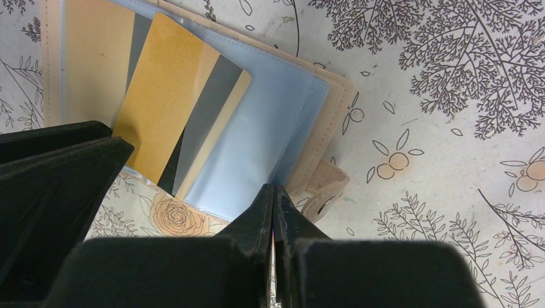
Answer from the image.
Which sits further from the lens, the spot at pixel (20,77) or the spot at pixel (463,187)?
the spot at pixel (20,77)

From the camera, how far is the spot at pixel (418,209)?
144 mm

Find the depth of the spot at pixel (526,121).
120 mm

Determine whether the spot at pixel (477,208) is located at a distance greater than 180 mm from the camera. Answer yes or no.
no

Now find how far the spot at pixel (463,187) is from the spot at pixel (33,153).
207 mm

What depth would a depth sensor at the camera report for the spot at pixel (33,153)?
130 mm

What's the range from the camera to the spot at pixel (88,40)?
144 mm

